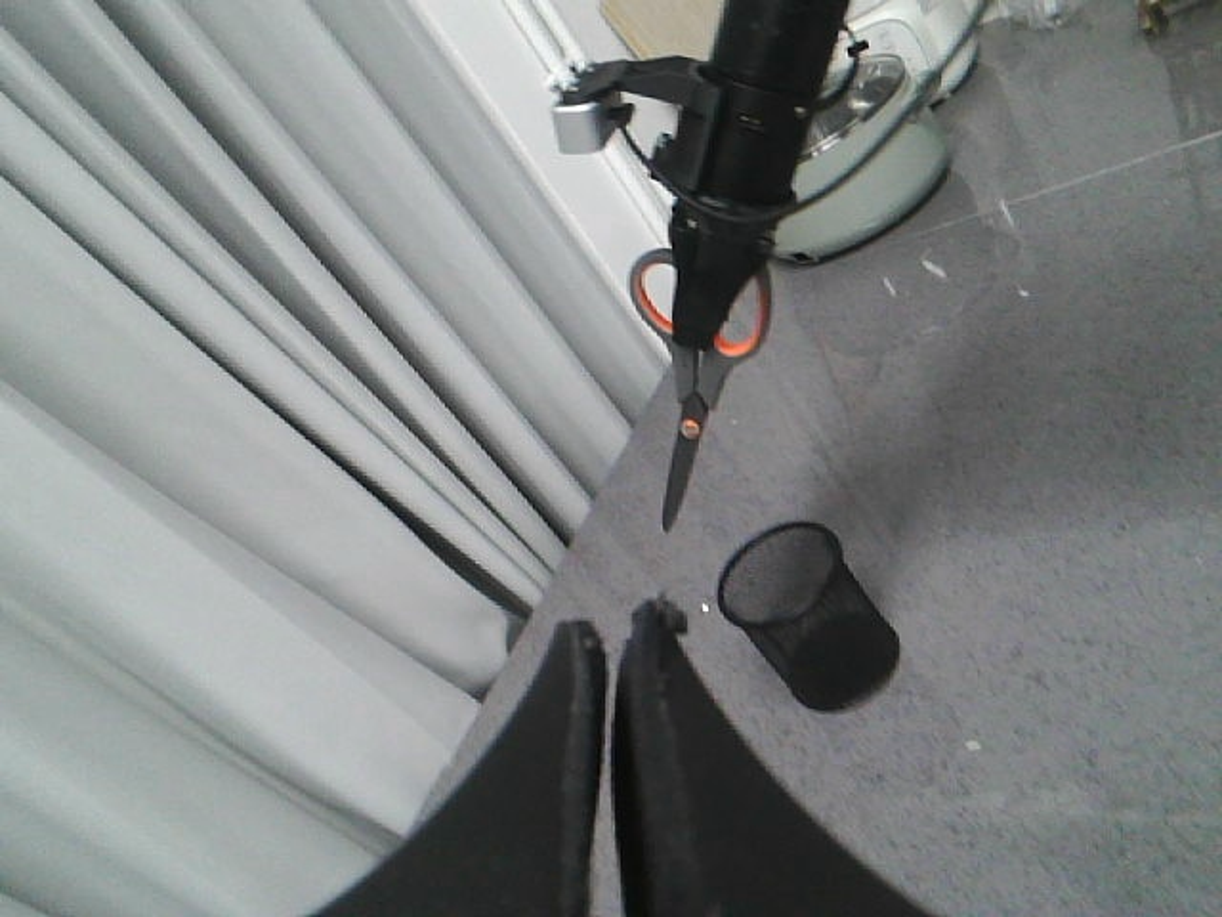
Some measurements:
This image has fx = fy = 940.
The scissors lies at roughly 55.2 centimetres from the camera.
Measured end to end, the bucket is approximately 12.5 centimetres.
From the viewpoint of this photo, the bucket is 57.5 centimetres away.
